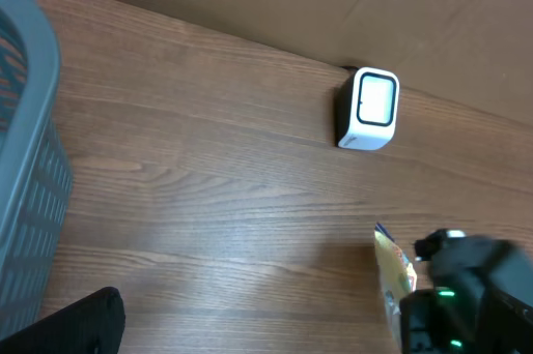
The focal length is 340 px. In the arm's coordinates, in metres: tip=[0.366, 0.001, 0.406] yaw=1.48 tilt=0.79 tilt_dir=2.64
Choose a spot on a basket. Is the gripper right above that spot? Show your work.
Basket: at (15, 161)
Where the gripper would land: (181, 278)
Offset right in the picture ≈ -0.119 m
Offset up in the picture ≈ 0.071 m
Picture right, in the arm's axes = (cos(yaw), sin(yaw)) = (cos(1.48), sin(1.48)) = (0.091, 0.996)
Picture up, in the arm's axes = (-sin(yaw), cos(yaw)) = (-0.996, 0.091)
Move = offset right × picture right + offset up × picture up = -0.119 × (0.091, 0.996) + 0.071 × (-0.996, 0.091) = (-0.082, -0.112) m
Target = tip + move = (0.366, 0.001) + (-0.082, -0.112) = (0.284, -0.111) m
Distance to move = √((-0.082)² + (-0.112)²) = 0.139 m
Lined up (within 0.02 m)? 0.139 ≥ 0.02, so no
